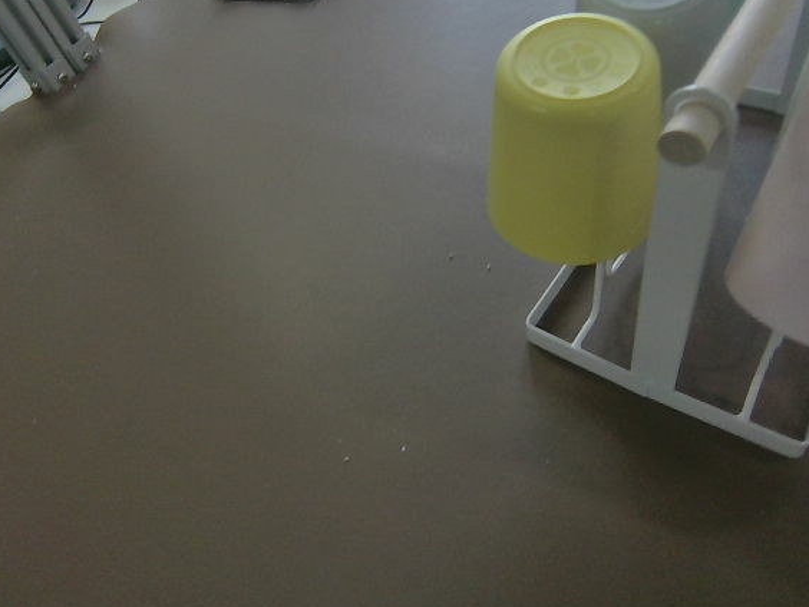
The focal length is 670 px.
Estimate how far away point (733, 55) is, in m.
0.188
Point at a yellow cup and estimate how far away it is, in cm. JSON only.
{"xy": [574, 137], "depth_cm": 22.0}
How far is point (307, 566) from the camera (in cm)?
30.4
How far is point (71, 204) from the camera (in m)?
0.502
